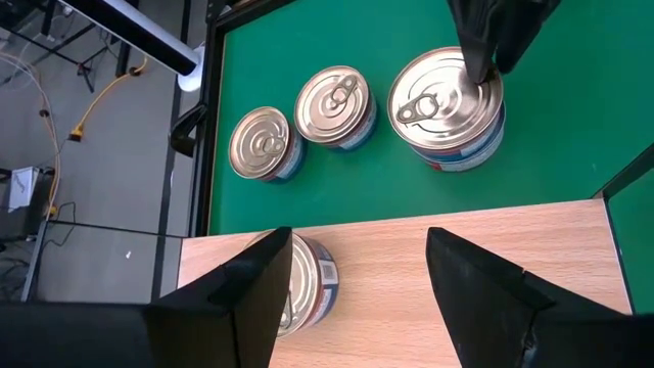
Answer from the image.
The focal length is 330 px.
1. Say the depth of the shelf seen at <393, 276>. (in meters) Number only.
0.265
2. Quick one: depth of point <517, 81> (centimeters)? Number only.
30.0
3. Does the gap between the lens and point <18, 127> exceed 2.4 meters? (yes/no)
Yes
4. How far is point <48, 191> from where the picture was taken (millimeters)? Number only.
2449
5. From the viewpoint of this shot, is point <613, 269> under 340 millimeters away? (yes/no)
Yes
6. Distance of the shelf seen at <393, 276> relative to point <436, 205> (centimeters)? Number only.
8.4
